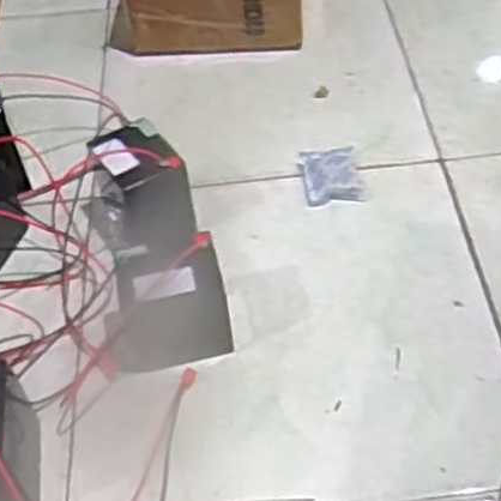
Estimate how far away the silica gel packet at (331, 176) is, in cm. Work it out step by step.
Edge pixels: (303, 186), (361, 179)
Physical span ≈ 6.6 cm
Span in pixels = √((361 - 303)² + (186 - 179)²) = 58 px
Focal length ≈ 810 px
Depth = focal length × physical span / span in pixels = 810 × 6.6 / 58 = 92.2 cm
